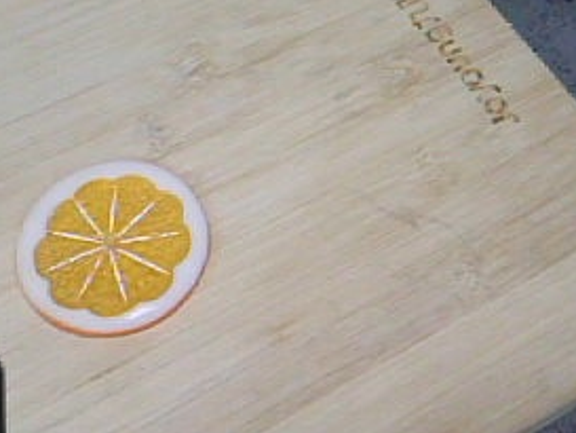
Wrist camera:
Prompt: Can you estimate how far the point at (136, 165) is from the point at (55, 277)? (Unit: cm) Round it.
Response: 4 cm

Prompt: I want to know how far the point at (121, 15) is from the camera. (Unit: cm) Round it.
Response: 37 cm

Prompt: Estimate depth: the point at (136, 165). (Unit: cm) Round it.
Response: 33 cm

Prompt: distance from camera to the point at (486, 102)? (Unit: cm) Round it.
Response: 35 cm

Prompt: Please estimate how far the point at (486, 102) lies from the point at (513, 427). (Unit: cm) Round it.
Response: 11 cm

